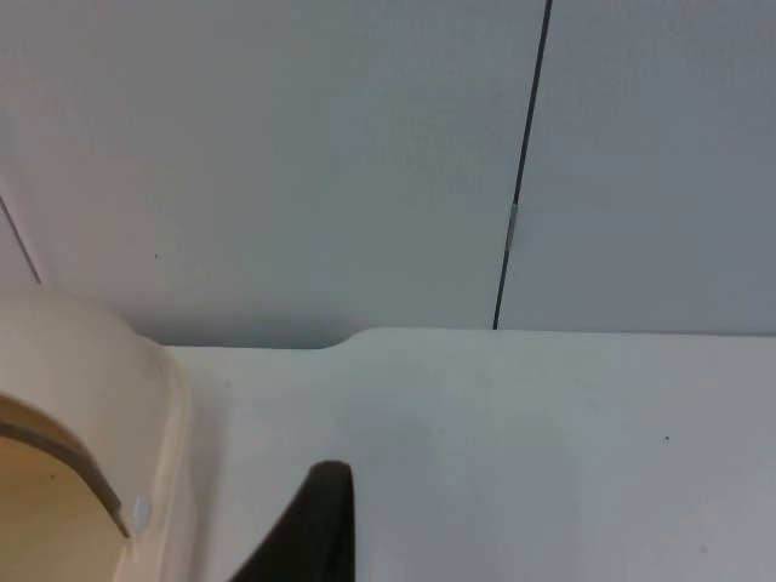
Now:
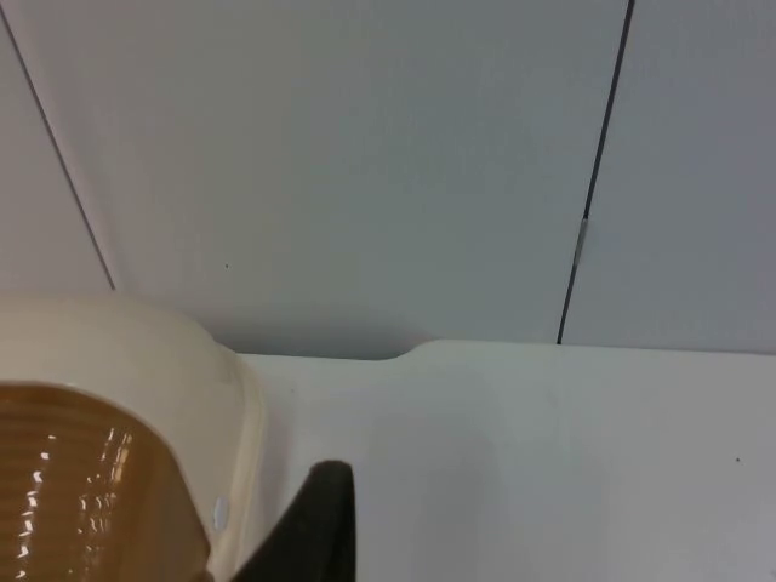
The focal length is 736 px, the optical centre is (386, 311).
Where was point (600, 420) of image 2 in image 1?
[533, 403]
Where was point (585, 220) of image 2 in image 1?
[514, 205]
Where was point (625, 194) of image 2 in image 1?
[552, 180]
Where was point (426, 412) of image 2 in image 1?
[362, 401]
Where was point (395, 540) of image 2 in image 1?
hidden
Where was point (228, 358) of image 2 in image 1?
[152, 351]
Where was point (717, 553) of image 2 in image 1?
[645, 531]
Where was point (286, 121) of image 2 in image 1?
[209, 106]
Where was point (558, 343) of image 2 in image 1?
[493, 329]
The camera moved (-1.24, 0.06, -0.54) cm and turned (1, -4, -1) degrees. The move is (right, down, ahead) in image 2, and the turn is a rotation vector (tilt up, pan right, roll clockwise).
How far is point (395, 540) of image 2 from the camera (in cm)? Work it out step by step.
Same point in image 1: hidden, so can't triangulate
Depth by eye ≈ 53.1 cm
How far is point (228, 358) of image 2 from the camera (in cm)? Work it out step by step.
Same point in image 1: (152, 351)
Lens distortion: small
Corrected for the turn = (152, 351) rotated by (-1, 4, 1) degrees = (206, 359)
Parallax in x = 206 - 228 = -22 px
Pixels from centre = 206 - 386 = -180 px
Depth = (focal length * move right - pixels from centre * move ahead) / parallax = (736 * (-1.24) - (-180) * (-0.54)) / (-22) = (-912.64 - 97.2) / (-22) = -1009.84 / (-22) = 45.9 cm
